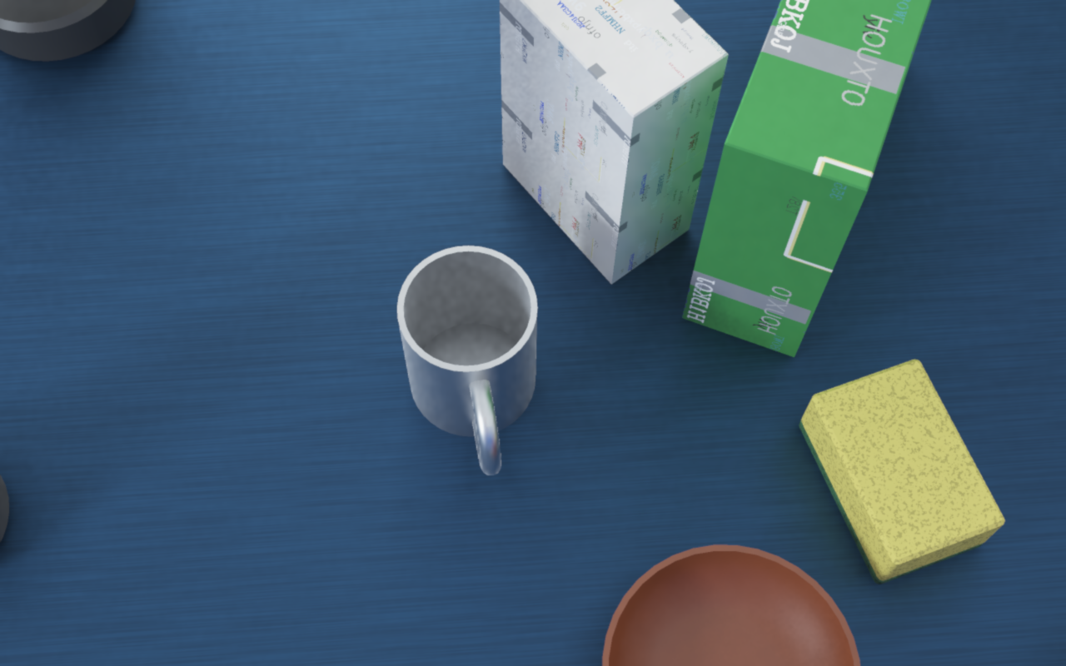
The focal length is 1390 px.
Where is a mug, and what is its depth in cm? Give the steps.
Location: (470, 329)
Edges: (405, 360), (535, 360)
Apparent size = 535 - 405 = 130 px
Actual size ≈ 6.4 cm
Distance = focal length × actual size / apparent size = 1390 × 6.4 / 130 = 68.4 cm
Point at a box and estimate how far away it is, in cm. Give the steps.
Location: (799, 164)
Edges: (729, 133), (870, 181)
Apparent size = √((870 - 729)² + (181 - 133)²) = 149 px
Actual size ≈ 6.3 cm
Distance = focal length × actual size / apparent size = 1390 × 6.3 / 149 = 58.8 cm
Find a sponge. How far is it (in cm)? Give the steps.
Location: (899, 471)
Edges: (856, 379), (943, 559)
Apparent size = √((943 - 856)² + (559 - 379)²) = 200 px
Actual size ≈ 9.7 cm
Distance = focal length × actual size / apparent size = 1390 × 9.7 / 200 = 67.4 cm
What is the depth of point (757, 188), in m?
0.619
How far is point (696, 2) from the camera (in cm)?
84.8
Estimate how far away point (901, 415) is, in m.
0.691
